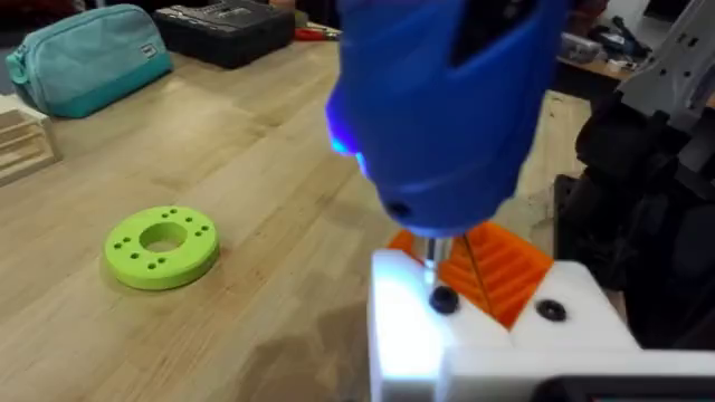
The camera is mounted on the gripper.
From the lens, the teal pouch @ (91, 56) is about 51.8 cm away.
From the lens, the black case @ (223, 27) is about 68.8 cm away.
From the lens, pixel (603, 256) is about 43.5 cm away.
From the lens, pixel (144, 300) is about 32.0 cm away.
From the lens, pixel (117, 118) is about 52.4 cm away.
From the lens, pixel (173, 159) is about 47.4 cm away.
